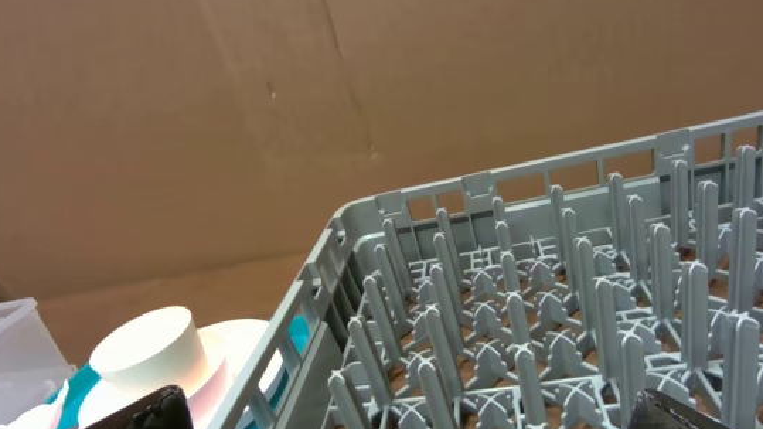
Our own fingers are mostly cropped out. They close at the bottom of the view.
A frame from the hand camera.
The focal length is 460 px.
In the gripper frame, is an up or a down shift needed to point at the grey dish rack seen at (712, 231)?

For pointing at the grey dish rack seen at (712, 231), the required vertical shift in the tool frame is down.

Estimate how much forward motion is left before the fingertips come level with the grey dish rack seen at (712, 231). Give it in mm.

274 mm along the approach axis.

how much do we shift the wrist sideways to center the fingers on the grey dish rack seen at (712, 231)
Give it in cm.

Roughly 24.8 cm to the right for the grey dish rack seen at (712, 231).

